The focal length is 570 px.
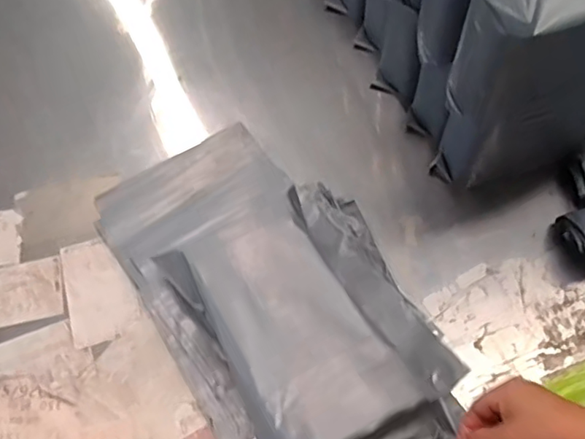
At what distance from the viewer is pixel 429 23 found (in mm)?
602

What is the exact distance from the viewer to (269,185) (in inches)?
25.46

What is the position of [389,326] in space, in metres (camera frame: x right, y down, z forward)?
(0.098, 0.108, 0.557)

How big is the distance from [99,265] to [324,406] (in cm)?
31.4

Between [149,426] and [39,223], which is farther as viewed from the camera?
[39,223]

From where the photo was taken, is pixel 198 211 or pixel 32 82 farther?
pixel 32 82

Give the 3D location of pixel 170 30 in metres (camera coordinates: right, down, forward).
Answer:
(-0.155, -0.237, 0.792)

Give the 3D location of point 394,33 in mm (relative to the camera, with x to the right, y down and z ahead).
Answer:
(118, -206, 686)

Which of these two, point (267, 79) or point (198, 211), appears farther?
point (267, 79)

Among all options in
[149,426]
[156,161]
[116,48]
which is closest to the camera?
[149,426]

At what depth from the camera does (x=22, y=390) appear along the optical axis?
0.562 metres

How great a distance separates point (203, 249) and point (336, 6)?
43.3 centimetres

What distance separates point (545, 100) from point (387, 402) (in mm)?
328

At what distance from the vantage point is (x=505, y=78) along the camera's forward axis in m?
0.530

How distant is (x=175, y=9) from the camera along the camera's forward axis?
31.80 inches

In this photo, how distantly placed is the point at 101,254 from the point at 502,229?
44.5cm

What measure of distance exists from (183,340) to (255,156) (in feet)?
0.788

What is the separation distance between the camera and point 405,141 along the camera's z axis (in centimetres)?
70.5

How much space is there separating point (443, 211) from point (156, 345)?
34.6cm

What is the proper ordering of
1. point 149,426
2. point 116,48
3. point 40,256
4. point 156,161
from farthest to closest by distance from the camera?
point 116,48 → point 156,161 → point 40,256 → point 149,426

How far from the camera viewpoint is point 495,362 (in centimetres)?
55.4

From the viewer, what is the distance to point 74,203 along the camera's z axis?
2.224 ft

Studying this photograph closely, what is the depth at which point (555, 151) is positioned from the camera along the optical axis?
62.4cm
